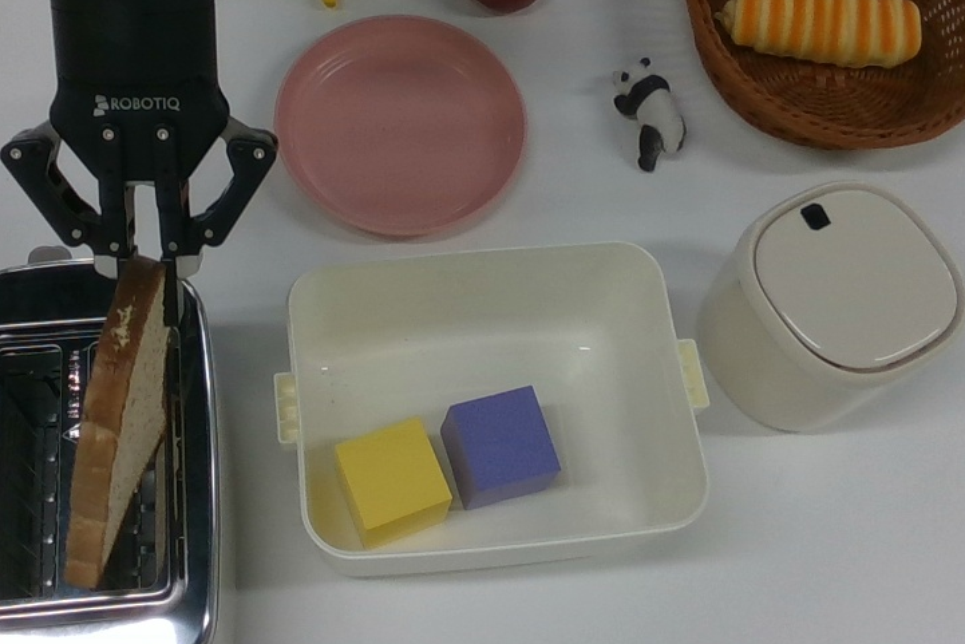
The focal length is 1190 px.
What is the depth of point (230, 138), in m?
0.571
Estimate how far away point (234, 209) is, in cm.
57.4
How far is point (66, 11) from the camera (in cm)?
53.2
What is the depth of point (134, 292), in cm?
60.3
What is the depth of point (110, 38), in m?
0.524
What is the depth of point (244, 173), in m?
0.569
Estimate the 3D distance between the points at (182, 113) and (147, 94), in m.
0.018
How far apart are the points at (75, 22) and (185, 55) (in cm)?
5.0
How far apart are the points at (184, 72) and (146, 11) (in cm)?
3.3
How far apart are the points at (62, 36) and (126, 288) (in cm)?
12.7
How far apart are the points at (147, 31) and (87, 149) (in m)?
0.073
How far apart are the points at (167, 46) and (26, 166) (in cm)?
9.7
